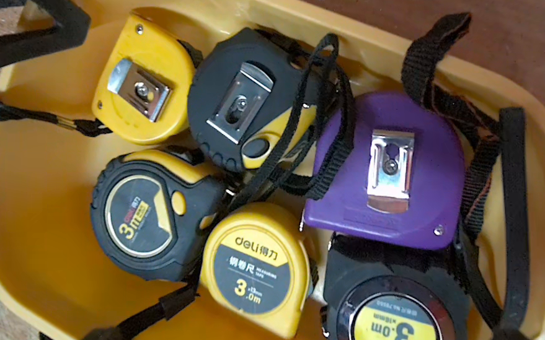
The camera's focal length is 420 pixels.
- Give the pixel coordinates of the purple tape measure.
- (x=387, y=168)
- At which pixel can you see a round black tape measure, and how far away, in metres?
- (x=397, y=335), 0.17 m
